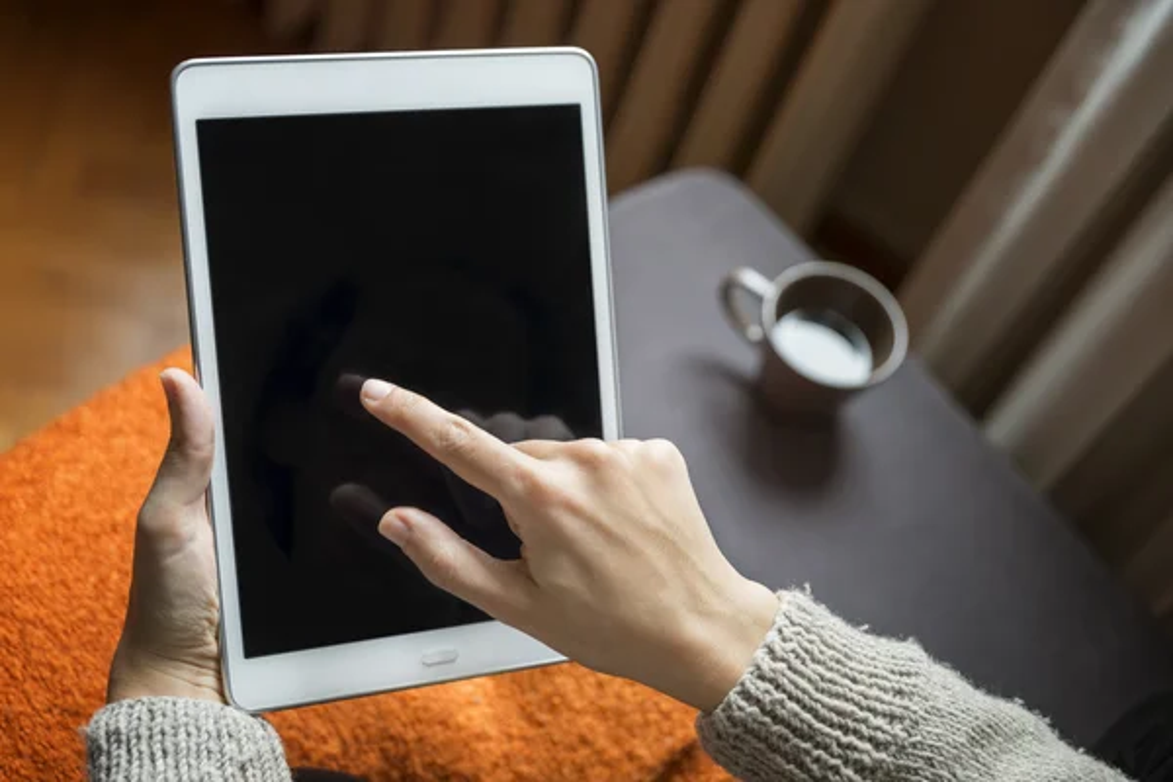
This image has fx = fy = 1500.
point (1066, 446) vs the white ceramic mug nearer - the white ceramic mug
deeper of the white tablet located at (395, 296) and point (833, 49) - point (833, 49)
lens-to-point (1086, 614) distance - 28 inches
